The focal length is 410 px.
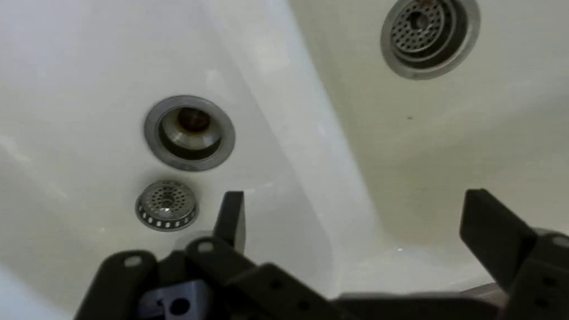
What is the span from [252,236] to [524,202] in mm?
367

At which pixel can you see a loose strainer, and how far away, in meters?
(166,206), 0.564 meters

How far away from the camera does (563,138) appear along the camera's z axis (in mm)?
511

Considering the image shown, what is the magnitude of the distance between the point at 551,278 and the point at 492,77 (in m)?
0.47

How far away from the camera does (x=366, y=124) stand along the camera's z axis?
53.0 cm

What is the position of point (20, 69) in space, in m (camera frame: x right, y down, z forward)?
(-0.297, -0.102, 0.453)

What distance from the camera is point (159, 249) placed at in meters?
0.62

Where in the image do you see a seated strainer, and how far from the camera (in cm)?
(418,24), 46.9 cm

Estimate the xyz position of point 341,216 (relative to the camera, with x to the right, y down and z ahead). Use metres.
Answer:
(0.055, 0.054, 0.391)

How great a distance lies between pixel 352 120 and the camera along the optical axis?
1.715ft

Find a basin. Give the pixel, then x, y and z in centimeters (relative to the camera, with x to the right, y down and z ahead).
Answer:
[61, 135], at (-27.8, -3.1, 50.4)

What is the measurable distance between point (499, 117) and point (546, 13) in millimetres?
132

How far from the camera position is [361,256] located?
1.391 ft

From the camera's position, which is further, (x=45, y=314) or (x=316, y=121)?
(x=45, y=314)

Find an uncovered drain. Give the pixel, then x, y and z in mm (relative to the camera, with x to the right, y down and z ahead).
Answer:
(189, 132), at (-124, -36, 531)

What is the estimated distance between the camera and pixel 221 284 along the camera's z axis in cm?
10.0

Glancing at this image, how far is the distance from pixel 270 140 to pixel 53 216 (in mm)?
319

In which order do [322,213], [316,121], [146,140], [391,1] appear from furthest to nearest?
[146,140]
[391,1]
[322,213]
[316,121]

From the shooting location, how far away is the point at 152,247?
62.3 cm

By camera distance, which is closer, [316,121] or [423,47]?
[316,121]

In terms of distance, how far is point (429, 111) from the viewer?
52.7 cm
